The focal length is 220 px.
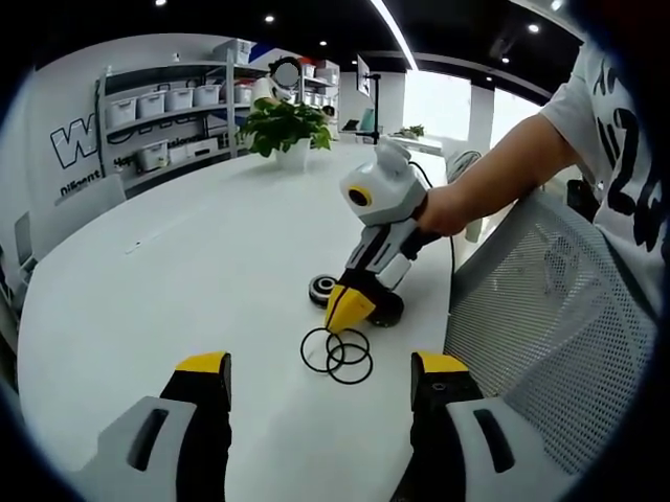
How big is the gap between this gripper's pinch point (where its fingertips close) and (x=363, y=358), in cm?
9.7

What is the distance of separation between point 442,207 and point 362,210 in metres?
0.09

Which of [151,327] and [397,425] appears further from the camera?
[151,327]

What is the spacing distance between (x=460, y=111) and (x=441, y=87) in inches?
28.40

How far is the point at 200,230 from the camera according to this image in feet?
1.37

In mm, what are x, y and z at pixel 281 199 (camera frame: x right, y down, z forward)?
(-133, -147, 550)

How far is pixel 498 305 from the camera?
0.21m

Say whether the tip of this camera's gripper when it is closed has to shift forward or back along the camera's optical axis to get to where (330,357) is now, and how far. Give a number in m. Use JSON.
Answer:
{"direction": "forward", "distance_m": 0.085}

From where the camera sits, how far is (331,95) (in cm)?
373.4

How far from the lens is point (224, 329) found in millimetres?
221

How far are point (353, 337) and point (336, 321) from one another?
0.04 meters

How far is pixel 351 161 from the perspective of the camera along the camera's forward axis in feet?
3.26

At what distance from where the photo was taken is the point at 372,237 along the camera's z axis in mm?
243

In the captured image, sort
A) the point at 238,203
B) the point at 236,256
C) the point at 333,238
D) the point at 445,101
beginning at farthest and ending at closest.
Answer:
the point at 445,101 → the point at 238,203 → the point at 333,238 → the point at 236,256

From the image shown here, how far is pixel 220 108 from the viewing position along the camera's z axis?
175.2cm

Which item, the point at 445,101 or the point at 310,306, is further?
the point at 445,101

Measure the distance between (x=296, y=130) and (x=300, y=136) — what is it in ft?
0.10

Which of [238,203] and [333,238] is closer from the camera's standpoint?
[333,238]

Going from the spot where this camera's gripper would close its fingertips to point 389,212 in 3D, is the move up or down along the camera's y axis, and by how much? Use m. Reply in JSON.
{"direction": "up", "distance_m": 0.101}

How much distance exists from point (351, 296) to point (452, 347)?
0.16 m

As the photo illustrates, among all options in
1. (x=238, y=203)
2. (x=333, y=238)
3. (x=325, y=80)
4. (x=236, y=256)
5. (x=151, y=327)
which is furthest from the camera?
(x=325, y=80)

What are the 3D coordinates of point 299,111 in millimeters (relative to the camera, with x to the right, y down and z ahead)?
(-125, -558, 719)

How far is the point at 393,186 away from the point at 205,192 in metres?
0.67

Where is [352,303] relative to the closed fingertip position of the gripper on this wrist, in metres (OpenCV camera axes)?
(0.014, -0.016, 0.081)

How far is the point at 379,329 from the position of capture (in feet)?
0.75

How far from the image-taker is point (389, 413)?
151 mm

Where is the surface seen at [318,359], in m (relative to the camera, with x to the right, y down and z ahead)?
(-0.013, 0.100, 0.200)
